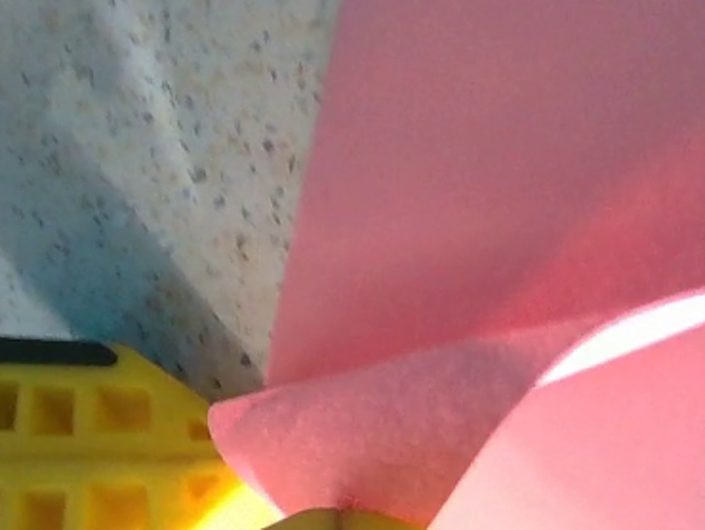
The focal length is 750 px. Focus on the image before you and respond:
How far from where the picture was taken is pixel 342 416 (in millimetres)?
96

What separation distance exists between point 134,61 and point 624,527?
0.135 metres

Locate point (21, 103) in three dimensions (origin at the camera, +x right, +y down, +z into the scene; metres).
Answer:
(-0.088, -0.043, 0.195)

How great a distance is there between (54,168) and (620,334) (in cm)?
14.6

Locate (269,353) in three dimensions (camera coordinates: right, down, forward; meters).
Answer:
(-0.017, 0.018, 0.149)

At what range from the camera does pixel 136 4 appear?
0.164 meters

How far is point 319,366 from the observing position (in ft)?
0.466

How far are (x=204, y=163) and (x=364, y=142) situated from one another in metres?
0.041

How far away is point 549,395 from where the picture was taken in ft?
0.377

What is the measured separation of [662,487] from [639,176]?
0.144ft

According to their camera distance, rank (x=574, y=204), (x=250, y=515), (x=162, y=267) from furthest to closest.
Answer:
(x=162, y=267) → (x=250, y=515) → (x=574, y=204)

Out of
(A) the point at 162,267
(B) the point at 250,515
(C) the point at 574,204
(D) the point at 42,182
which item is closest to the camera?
(C) the point at 574,204

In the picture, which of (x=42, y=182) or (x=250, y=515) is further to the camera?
(x=42, y=182)

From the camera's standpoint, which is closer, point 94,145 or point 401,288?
point 401,288

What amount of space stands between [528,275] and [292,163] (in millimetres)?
51

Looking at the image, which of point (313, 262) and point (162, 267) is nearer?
point (313, 262)

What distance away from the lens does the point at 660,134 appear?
10.2cm

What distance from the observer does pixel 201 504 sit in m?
0.130

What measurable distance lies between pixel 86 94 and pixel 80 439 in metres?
0.087

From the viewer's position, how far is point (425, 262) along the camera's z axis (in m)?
0.126

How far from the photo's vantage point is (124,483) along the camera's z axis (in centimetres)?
12.8

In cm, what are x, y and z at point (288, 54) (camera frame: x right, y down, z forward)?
(-1.2, -3.9, 13.9)

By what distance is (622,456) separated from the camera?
0.359ft
